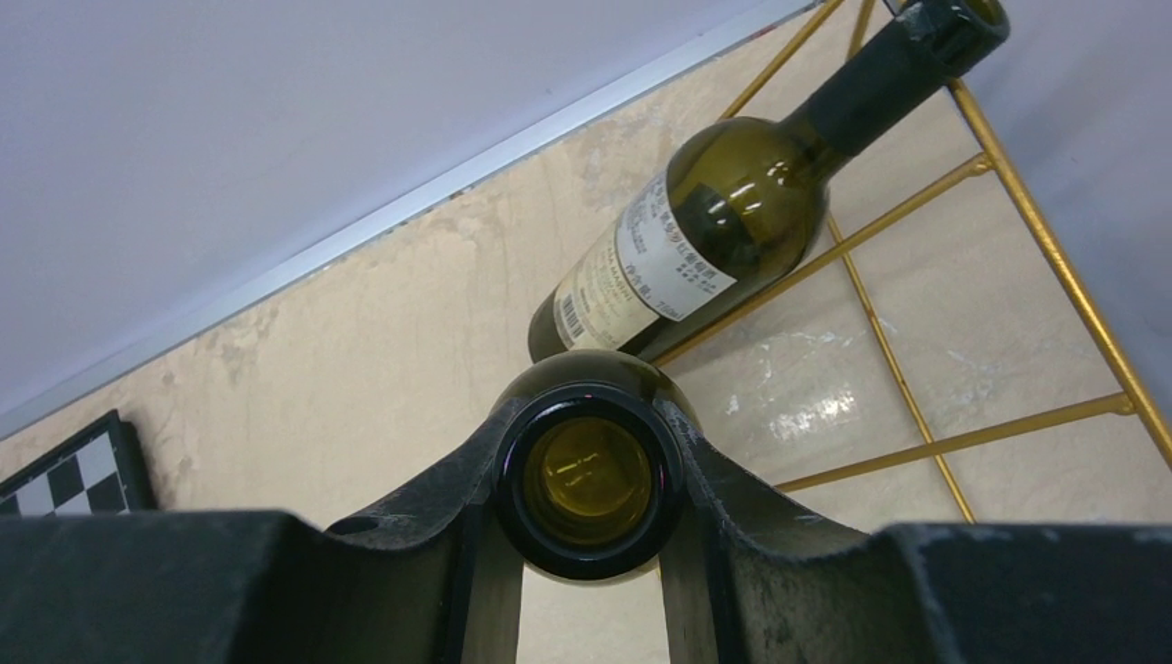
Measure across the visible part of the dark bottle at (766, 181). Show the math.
Real span: about 6.2 cm
Edges: (708, 127), (819, 230)
Span in pixels = sqrt((819 - 708)^2 + (230 - 127)^2) = 151 px
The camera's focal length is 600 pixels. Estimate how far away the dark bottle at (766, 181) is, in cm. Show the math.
Distance from the camera = focal length * real span / span in pixels = 600 * 6.2 / 151 = 24.6 cm
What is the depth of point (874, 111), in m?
0.201
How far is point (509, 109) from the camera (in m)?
0.470
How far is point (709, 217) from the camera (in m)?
0.244
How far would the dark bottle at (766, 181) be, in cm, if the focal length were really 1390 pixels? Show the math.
Distance from the camera = focal length * real span / span in pixels = 1390 * 6.2 / 151 = 57.1 cm
